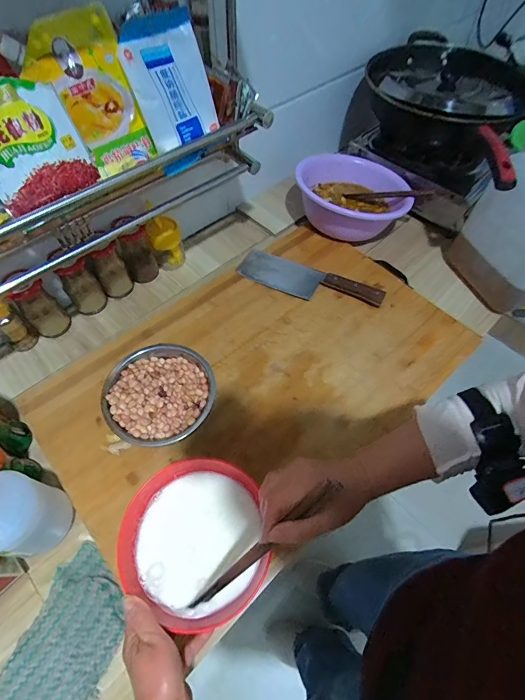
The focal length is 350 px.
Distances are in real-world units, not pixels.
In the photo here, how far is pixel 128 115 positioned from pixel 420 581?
0.624 meters

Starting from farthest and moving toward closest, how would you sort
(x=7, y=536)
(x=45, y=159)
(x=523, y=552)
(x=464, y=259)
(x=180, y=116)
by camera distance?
(x=464, y=259) → (x=180, y=116) → (x=45, y=159) → (x=7, y=536) → (x=523, y=552)

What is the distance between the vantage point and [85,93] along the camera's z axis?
0.419m

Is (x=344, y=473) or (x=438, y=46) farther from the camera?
(x=438, y=46)

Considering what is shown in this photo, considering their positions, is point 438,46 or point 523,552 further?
point 438,46

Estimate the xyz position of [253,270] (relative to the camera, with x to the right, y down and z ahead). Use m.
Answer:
(-0.018, -0.161, 0.721)

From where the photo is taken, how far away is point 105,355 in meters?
0.614

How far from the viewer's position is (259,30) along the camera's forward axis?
1179 mm

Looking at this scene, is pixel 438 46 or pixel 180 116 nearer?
pixel 180 116

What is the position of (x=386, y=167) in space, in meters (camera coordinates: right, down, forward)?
(0.275, -0.405, 0.785)

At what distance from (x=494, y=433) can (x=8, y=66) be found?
63.7 cm

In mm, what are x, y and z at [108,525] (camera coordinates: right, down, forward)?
(-206, 235, 475)

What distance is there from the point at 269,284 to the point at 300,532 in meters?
0.488

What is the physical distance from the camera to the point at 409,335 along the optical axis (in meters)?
0.645

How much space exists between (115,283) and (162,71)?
1.147ft

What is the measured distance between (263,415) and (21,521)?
0.332 metres

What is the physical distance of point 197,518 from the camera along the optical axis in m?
0.434

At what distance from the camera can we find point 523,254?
598 millimetres

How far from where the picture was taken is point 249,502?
443 mm

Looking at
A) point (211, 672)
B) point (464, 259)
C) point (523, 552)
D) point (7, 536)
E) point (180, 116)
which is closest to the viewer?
point (523, 552)

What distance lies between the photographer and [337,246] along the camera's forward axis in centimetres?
75.3

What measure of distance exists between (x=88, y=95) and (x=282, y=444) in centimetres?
52.1

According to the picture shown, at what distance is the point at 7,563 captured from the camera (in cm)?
42.9
